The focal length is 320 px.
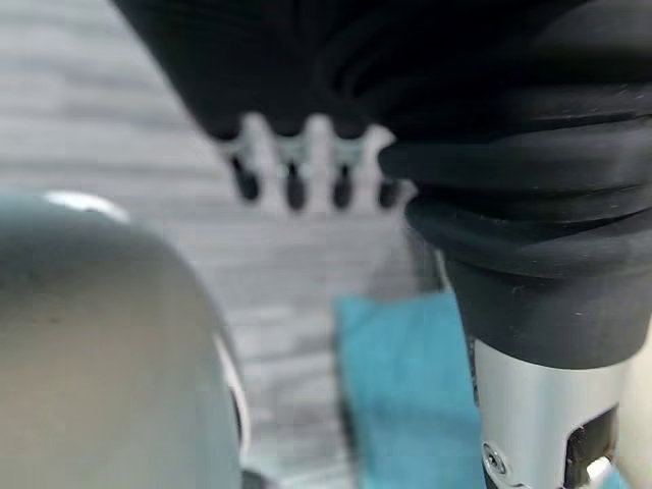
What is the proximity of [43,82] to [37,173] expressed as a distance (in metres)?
0.208

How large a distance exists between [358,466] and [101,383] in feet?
1.861

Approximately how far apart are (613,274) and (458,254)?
1.13 inches

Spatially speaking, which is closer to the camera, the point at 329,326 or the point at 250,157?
the point at 250,157

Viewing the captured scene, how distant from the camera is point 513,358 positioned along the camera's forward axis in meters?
0.084

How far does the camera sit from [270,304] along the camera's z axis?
0.602 m

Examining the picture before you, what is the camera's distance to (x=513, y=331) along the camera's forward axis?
0.080 metres

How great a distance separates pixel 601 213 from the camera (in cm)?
6.1

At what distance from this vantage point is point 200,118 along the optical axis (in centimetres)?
9.7

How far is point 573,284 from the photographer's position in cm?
6.8

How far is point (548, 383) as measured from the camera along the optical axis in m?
0.081

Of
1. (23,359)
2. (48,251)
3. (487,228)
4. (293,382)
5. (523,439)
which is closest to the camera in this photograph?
(487,228)

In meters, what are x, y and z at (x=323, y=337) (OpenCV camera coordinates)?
(-0.019, 0.146, 0.619)

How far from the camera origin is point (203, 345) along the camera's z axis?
0.166 metres

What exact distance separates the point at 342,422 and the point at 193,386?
495 millimetres

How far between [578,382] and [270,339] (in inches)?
21.37

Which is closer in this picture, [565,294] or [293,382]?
[565,294]

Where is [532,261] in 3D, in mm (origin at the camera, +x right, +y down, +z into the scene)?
(40, 0, 65)

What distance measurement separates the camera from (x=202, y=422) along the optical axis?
0.499 feet

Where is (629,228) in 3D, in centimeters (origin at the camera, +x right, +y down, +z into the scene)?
(5.7, -0.7, 6.1)

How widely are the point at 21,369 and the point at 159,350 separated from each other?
0.148 feet

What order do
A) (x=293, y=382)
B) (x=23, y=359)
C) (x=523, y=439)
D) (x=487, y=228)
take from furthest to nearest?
(x=293, y=382)
(x=23, y=359)
(x=523, y=439)
(x=487, y=228)

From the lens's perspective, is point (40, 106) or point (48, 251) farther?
point (40, 106)
